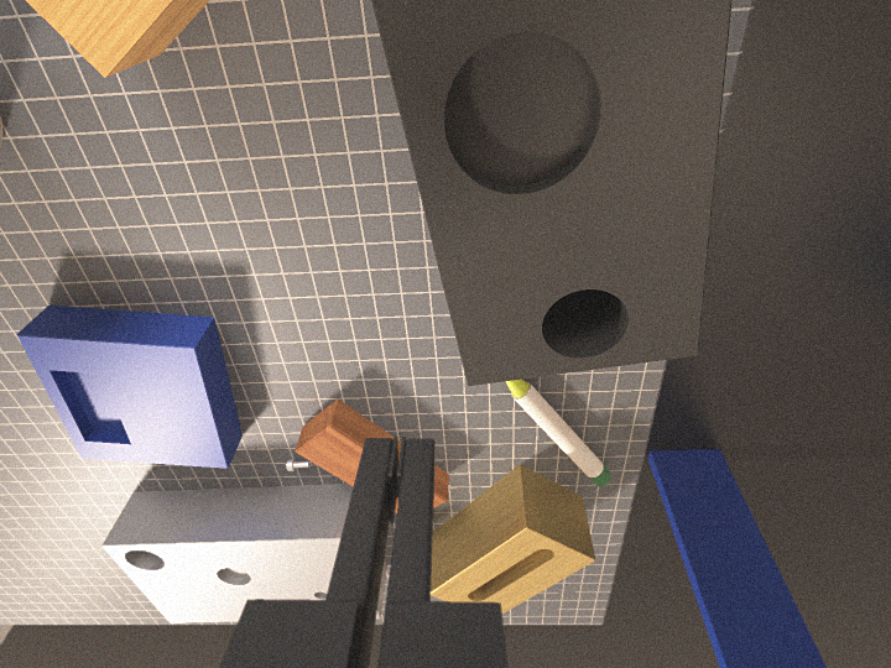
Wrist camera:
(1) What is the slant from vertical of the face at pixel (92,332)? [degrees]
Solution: ~0 deg.
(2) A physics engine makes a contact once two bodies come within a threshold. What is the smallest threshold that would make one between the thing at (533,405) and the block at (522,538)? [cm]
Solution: ~2.2 cm.
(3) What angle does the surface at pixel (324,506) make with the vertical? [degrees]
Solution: ~0 deg.
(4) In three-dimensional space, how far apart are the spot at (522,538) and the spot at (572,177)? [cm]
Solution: ~23.5 cm.
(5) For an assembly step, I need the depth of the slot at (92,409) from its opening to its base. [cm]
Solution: ~0.9 cm.
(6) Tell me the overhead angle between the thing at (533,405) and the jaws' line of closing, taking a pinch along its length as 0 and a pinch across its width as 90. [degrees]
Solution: ~51 deg.
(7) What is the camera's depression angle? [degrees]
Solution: ~53 deg.
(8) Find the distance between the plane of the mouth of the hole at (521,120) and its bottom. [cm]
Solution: ~0.6 cm.
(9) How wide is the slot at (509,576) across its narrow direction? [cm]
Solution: ~1.3 cm.
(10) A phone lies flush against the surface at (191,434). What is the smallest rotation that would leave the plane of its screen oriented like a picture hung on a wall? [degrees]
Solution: ~90 deg.
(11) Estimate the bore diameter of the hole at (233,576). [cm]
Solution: ~2.3 cm.
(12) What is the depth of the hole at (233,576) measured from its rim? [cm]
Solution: ~0.6 cm.
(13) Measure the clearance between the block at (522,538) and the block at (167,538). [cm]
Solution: ~4.1 cm.
